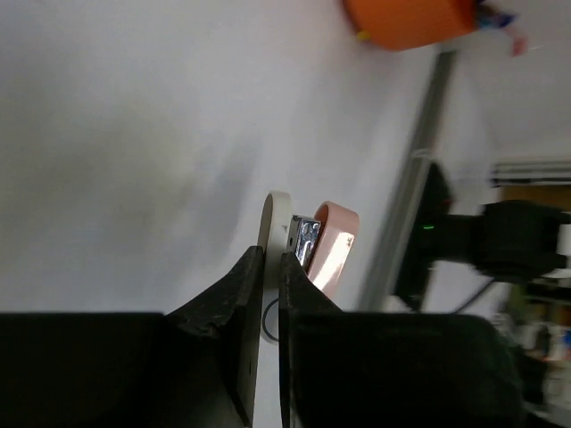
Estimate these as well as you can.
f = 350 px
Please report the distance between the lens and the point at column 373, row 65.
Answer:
Somewhere near 36.6 cm.
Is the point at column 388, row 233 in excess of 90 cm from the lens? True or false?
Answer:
False.
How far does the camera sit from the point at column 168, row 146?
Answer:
I'd say 20.6 cm.
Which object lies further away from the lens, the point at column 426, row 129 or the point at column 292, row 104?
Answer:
That would be the point at column 426, row 129.
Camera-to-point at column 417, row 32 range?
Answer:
About 30.6 cm.
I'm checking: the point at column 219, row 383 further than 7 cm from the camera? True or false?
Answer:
False.
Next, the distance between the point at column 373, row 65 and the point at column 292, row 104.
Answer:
14.1 cm
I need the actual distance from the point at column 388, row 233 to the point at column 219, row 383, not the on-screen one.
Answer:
About 38.2 cm, straight-line.
